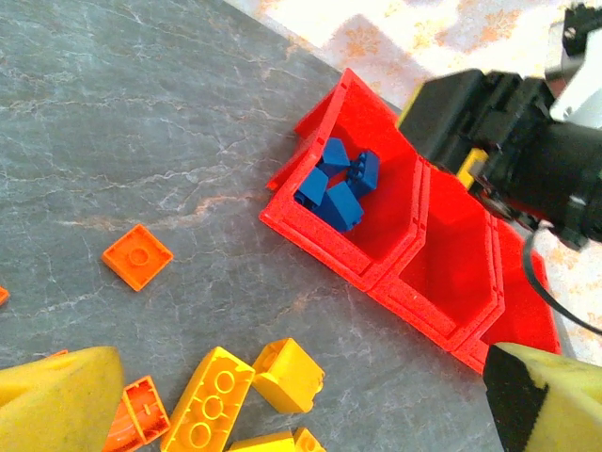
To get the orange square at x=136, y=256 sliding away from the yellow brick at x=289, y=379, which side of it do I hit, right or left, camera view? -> right
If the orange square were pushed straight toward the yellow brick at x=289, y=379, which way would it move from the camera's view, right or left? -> right
